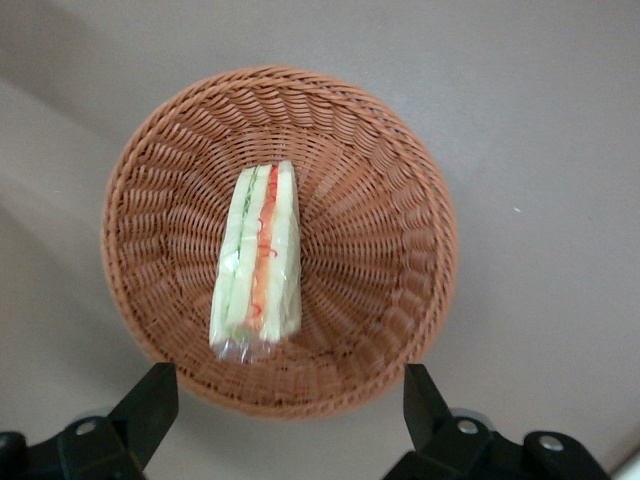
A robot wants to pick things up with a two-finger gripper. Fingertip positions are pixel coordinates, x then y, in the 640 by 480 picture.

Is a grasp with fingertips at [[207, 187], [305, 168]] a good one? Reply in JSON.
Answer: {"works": false, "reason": "off_balance"}

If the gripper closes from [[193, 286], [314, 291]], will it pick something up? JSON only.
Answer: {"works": true}

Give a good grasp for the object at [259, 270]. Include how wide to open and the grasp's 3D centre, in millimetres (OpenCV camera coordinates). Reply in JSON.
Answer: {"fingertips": [[203, 285], [303, 291]], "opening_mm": 71, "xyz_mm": [-49, 30, 269]}

